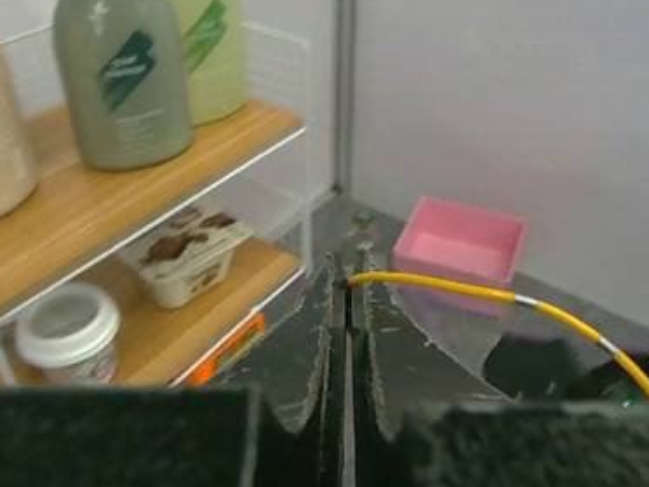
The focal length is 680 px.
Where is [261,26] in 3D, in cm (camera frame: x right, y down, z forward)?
(-8.1, -28.0, 86.5)

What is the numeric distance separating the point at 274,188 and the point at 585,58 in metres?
0.509

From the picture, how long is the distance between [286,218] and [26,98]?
23.57 inches

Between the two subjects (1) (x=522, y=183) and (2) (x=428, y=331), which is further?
(1) (x=522, y=183)

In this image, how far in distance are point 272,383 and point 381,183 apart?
1.127 meters

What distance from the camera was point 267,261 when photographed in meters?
0.682

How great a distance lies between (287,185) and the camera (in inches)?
44.85

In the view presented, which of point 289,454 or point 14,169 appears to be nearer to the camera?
point 289,454

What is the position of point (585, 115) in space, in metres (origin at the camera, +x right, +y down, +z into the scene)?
(0.357, -0.175, 0.905)

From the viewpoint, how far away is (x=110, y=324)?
525 mm

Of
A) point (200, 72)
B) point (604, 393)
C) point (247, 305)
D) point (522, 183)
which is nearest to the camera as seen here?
point (604, 393)

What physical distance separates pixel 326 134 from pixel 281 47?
21.8 cm

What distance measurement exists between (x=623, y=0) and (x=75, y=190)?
67.4cm

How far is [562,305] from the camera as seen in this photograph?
99.7 cm

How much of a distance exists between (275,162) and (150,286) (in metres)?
0.519

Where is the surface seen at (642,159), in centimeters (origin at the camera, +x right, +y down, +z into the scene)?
(42.7, -11.3, 88.6)

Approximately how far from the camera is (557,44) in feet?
2.872

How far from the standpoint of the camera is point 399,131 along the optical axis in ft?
3.664

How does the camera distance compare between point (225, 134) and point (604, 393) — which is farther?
point (225, 134)

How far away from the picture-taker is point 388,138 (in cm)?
113.7

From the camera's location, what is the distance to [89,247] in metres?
0.447

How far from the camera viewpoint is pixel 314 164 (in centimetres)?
117.9

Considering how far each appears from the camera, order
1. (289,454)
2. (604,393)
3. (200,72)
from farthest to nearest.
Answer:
(200,72) > (604,393) > (289,454)
